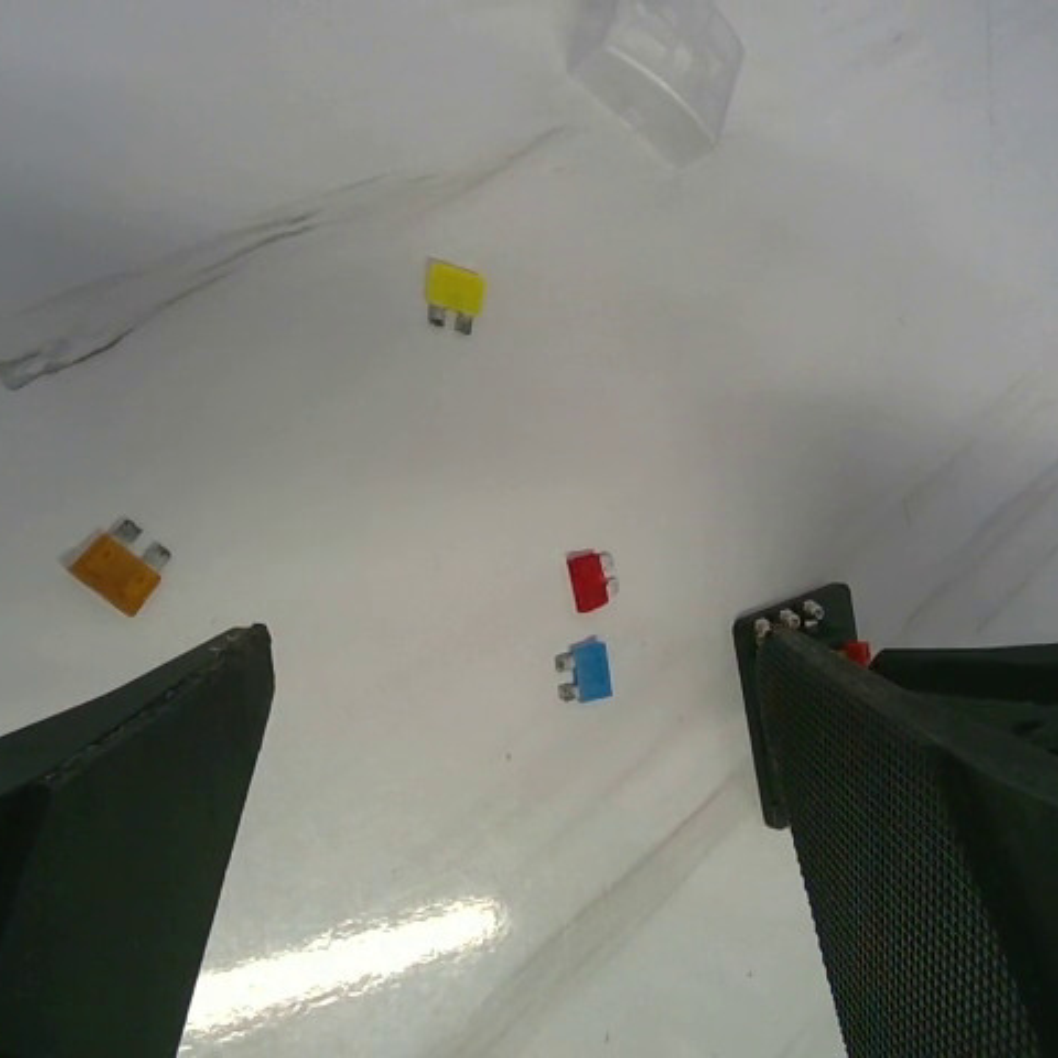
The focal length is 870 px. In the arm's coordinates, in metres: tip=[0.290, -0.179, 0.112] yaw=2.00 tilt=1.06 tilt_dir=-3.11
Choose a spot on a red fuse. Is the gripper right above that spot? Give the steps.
Red fuse: at (589, 567)
Where the gripper would land: (272, 617)
Offset right in the image ≈ 0.108 m
Offset up in the image ≈ 0.014 m
Image right, in the arm's axes = (cos(yaw), sin(yaw)) = (cos(2.00), sin(2.00)) = (-0.416, 0.909)
Image up, in the arm's axes = (-sin(yaw), cos(yaw)) = (-0.909, -0.416)
Move = offset right · image right + offset up · image up = 0.108 · (-0.416, 0.909) + 0.014 · (-0.909, -0.416) = (-0.058, 0.092) m
Goal = tip + move = (0.290, -0.179) + (-0.058, 0.092) = (0.232, -0.087) m
Distance to move = √((-0.058)² + 0.092²) = 0.109 m
Lined up (within 0.02 m)? 0.109 ≥ 0.02, so no
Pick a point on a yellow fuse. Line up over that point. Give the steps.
Yellow fuse: at (452, 287)
Where the gripper would land: (272, 617)
Offset right in the image ≈ 0.056 m
Offset up in the image ≈ 0.102 m
Image right, in the arm's axes = (cos(yaw), sin(yaw)) = (cos(2.00), sin(2.00)) = (-0.416, 0.909)
Image up, in the arm's axes = (-sin(yaw), cos(yaw)) = (-0.909, -0.416)
Move = offset right · image right + offset up · image up = 0.056 · (-0.416, 0.909) + 0.102 · (-0.909, -0.416) = (-0.116, 0.008) m
Goal = tip + move = (0.290, -0.179) + (-0.116, 0.008) = (0.174, -0.171) m
Distance to move = √((-0.116)² + 0.008²) = 0.116 m
Lined up already (within 0.02 m)? 0.116 ≥ 0.02, so no
